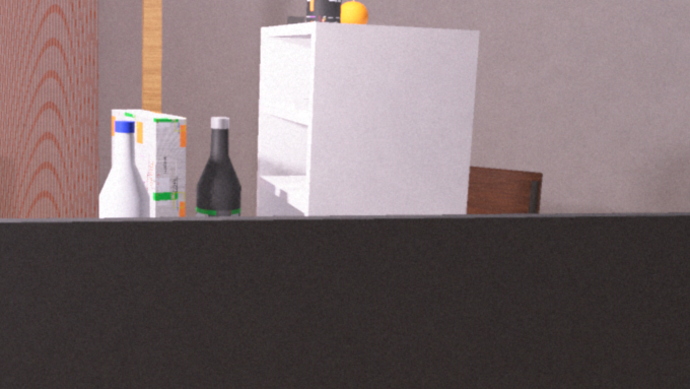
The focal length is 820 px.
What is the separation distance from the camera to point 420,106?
1405 mm

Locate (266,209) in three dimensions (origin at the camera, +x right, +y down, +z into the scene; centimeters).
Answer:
(-16.2, 3.1, 169.4)

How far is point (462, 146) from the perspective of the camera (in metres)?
1.45

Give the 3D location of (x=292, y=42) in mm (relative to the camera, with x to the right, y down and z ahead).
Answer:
(-105, -305, 1655)

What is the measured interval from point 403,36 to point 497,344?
591 millimetres

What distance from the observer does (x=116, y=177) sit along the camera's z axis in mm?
1215

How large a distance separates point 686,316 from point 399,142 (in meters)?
0.54

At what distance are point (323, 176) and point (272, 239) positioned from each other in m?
0.49

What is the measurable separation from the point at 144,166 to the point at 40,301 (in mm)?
578

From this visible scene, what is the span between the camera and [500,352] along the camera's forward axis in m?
0.99

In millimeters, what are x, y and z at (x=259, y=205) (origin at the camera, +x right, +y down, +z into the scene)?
(-176, 23, 1687)

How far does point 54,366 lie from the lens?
841 millimetres

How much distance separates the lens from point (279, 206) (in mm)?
1703

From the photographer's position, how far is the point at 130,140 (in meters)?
1.22

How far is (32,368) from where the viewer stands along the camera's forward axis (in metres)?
0.83

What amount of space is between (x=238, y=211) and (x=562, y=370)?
0.60 meters

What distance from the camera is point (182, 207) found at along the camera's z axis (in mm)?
1384

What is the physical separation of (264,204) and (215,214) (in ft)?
1.10
